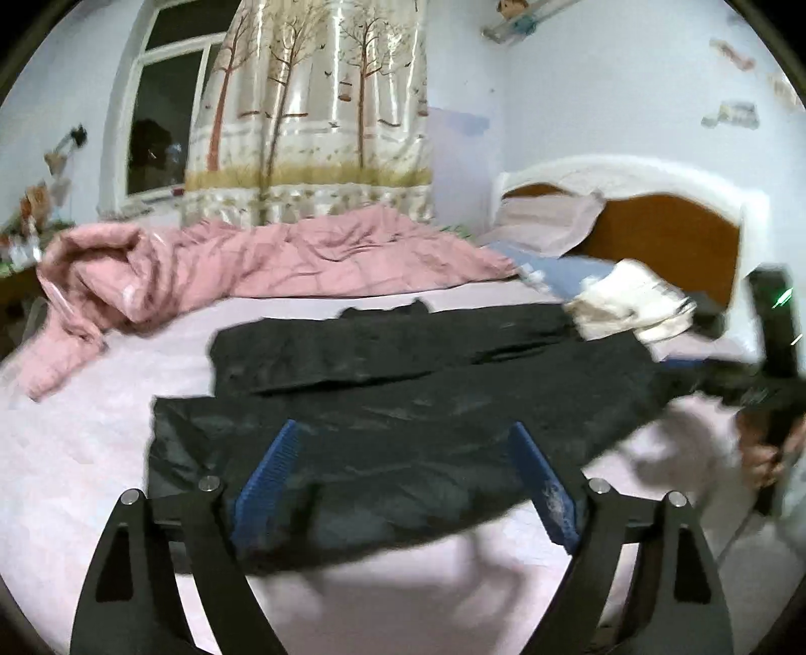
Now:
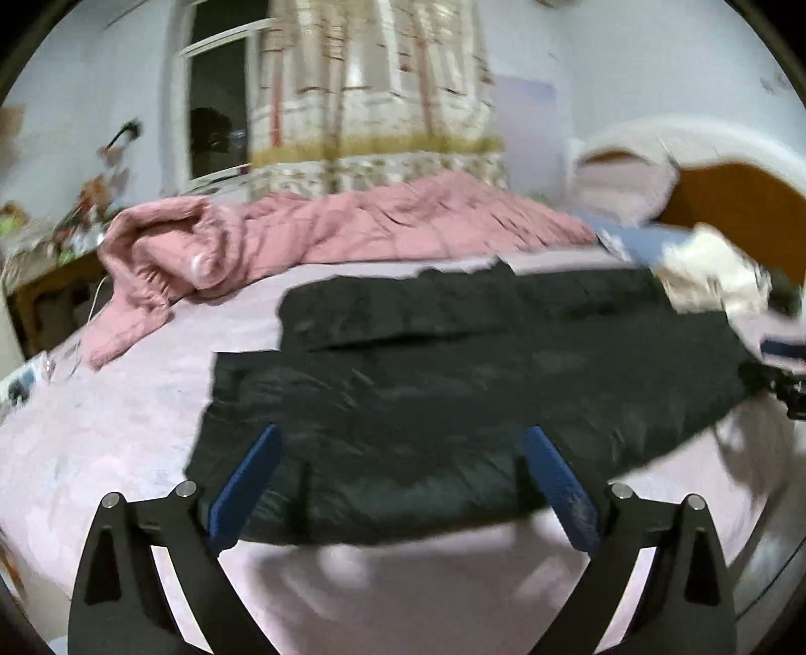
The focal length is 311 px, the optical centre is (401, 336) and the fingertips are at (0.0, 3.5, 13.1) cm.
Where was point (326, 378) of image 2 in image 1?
[259, 424]
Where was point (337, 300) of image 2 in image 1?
[265, 343]
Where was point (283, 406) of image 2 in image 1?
[224, 451]
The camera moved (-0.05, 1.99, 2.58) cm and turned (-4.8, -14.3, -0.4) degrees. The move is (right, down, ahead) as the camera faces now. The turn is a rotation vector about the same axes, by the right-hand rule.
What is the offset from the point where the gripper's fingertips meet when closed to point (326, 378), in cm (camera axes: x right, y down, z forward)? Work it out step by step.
In image 1: (259, 424)
Lens distortion: too large to triangulate
Depth by eye: about 20.8 cm
Right of the camera = (x - centre x) * depth / focal length = (326 - 401) * 20.8 / 311 = -5.0 cm
Down from the camera = (y - centre y) * depth / focal length = (378 - 336) * 20.8 / 311 = 2.8 cm
From the fingertips = (right, down, depth) - fingertips = (-5.0, 2.8, 20.8) - (0.0, 3.5, 13.1) = (-5.0, -0.7, 7.7) cm
Is that point where the fingertips would close? no
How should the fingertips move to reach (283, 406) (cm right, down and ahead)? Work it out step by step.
In image 1: (224, 451)
Lens distortion: too large to triangulate
Depth by eye: about 18.3 cm
Right of the camera: about -7.4 cm
Down from the camera: about 4.4 cm
From the fingertips = (right, down, depth) - fingertips = (-7.4, 4.4, 18.3) - (0.0, 3.5, 13.1) = (-7.4, 0.9, 5.2) cm
Is that point where the fingertips would close? no
